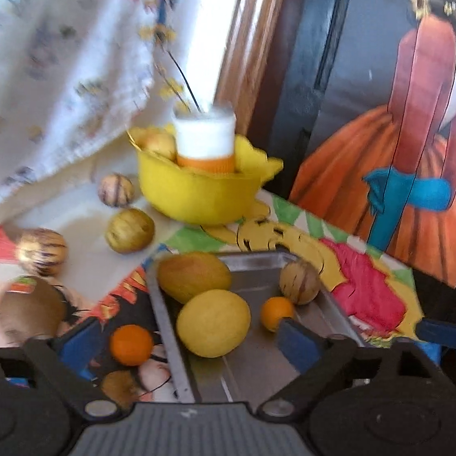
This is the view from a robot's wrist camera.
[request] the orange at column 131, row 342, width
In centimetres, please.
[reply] roughly 3.4 centimetres
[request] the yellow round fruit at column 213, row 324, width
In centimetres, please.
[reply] roughly 6.2 centimetres
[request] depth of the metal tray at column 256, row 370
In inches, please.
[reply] roughly 9.7 inches
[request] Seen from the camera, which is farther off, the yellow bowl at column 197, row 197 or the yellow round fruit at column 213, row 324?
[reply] the yellow bowl
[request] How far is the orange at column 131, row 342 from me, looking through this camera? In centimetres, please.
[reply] roughly 22.2 centimetres
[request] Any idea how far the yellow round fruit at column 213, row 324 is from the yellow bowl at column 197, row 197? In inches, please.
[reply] roughly 7.2 inches
